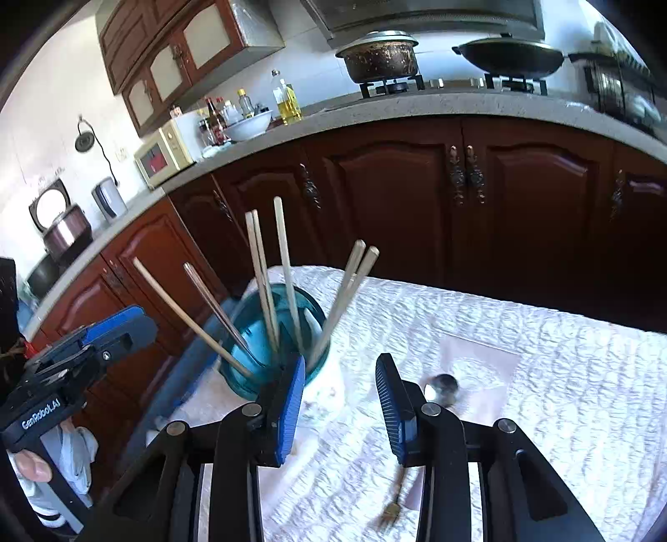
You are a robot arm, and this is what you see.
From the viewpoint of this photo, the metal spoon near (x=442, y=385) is 25.9cm away.
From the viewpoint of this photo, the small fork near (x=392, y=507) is 19.1cm away.
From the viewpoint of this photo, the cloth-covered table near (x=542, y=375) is 21.6cm away.
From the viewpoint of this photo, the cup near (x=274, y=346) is 28.2cm away.
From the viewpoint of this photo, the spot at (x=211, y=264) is 122.2cm away.
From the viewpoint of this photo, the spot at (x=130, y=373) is 87.5cm away.
